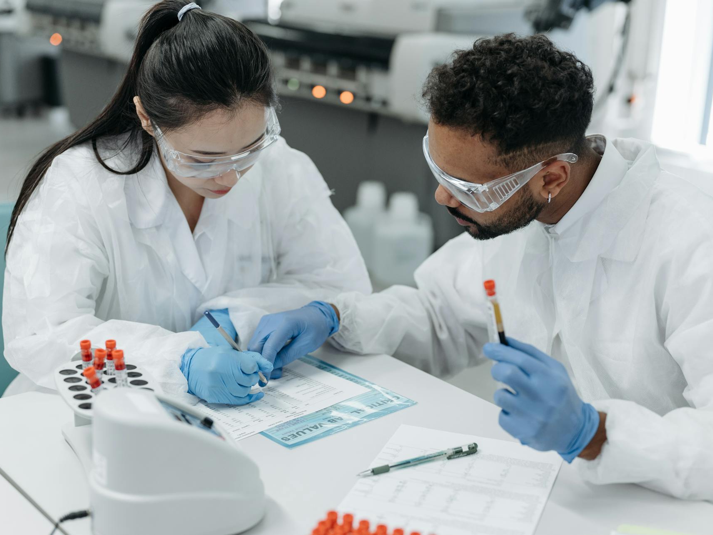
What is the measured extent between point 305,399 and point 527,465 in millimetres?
388

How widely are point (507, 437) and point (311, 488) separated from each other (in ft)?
1.04

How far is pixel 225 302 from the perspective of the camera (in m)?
1.43

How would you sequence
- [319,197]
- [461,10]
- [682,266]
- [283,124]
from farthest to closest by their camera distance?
[283,124] > [461,10] > [319,197] > [682,266]

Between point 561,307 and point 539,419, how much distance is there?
39 cm

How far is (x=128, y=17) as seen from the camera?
4170 mm

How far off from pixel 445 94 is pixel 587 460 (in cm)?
58

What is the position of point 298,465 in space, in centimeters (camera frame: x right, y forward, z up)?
(-8, 102, -28)

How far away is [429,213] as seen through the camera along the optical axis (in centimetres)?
327

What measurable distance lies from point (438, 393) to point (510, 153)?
424 millimetres

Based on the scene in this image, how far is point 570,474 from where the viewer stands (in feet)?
3.31

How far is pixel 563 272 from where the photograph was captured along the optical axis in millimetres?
1276

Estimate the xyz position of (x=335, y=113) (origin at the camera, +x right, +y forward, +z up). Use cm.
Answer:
(-10, 339, 74)

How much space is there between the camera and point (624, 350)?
46.7 inches

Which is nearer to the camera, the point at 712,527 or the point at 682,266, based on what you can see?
the point at 712,527

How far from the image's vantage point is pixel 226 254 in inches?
58.7

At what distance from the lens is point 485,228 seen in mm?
1215

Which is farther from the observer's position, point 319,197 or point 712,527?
point 319,197

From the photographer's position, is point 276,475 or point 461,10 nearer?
point 276,475

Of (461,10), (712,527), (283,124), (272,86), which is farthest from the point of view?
(283,124)

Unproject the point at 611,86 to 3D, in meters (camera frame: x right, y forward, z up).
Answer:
(0.96, 2.69, 0.68)

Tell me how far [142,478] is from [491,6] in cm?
262

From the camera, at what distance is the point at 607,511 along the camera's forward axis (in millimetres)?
931
